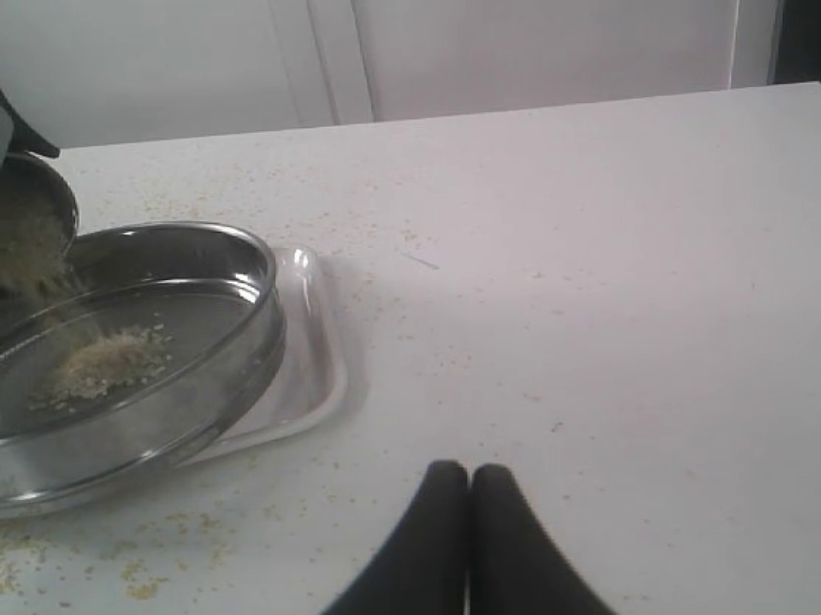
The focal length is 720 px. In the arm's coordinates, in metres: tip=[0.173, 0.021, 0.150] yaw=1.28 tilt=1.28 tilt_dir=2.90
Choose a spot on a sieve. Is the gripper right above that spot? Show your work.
Sieve: at (148, 428)
Going straight down, the gripper lands: below the picture
Gap right in the picture ~ -0.159 m
Gap up in the picture ~ 0.154 m
Picture right, in the arm's axes = (cos(yaw), sin(yaw)) = (cos(1.28), sin(1.28)) = (0.287, 0.958)
Picture up, in the arm's axes = (-sin(yaw), cos(yaw)) = (-0.958, 0.287)
Move = gap right * picture right + gap up * picture up = -0.159 * (0.287, 0.958) + 0.154 * (-0.958, 0.287) = (-0.193, -0.108) m
New position = tip + move = (0.173, 0.021) + (-0.193, -0.108) = (-0.020, -0.087) m
Length of the move = sqrt((-0.193)**2 + (-0.108)**2) = 0.221 m
Lined up (within 0.02 m)? 0.221 >= 0.02, so no
